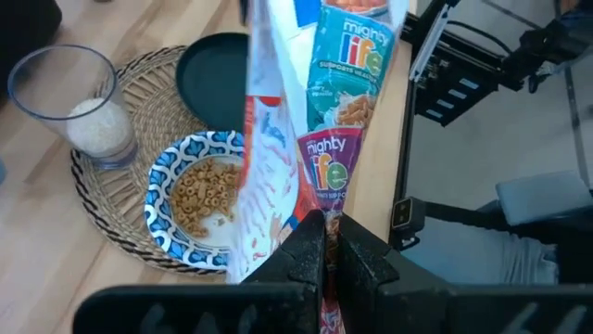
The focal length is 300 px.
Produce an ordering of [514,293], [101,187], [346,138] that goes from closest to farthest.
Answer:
1. [514,293]
2. [346,138]
3. [101,187]

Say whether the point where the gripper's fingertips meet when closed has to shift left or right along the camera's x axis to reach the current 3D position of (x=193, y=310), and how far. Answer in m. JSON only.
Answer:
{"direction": "left", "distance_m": 0.023}

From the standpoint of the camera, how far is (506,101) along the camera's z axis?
1.94m

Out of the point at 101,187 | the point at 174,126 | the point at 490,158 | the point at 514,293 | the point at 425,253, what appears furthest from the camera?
the point at 490,158

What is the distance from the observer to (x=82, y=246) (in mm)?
357

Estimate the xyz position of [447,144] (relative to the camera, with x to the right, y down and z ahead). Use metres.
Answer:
(0.824, -0.142, 1.655)

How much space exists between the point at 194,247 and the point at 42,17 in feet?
1.24

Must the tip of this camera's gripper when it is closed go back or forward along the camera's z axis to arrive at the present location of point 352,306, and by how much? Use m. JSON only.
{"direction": "back", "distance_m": 0.035}

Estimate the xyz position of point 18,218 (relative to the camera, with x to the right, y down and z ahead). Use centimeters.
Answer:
(-33.3, 5.7, 35.1)

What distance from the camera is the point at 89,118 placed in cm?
27.6

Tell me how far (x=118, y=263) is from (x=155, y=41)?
0.36 meters

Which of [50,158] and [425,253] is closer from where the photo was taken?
[50,158]

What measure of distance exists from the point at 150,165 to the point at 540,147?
7.320 ft

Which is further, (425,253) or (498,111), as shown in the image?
(498,111)

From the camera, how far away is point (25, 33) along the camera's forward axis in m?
0.39

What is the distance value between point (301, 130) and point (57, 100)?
33.9 centimetres

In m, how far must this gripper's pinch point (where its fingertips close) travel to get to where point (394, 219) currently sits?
0.39

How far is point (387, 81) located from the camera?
612 mm

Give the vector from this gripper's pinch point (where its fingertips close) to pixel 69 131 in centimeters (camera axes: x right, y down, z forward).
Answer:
(-23.0, -5.6, 17.5)

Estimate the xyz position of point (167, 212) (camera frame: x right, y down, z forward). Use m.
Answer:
(-0.162, 0.053, 0.367)

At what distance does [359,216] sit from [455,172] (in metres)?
1.34

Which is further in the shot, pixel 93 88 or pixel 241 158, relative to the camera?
pixel 241 158

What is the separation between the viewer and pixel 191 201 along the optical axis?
39.0 cm

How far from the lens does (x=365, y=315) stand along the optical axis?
0.214 feet

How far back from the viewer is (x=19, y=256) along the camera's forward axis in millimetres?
337

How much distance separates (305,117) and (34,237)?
41.0 cm

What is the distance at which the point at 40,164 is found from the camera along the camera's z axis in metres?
0.38
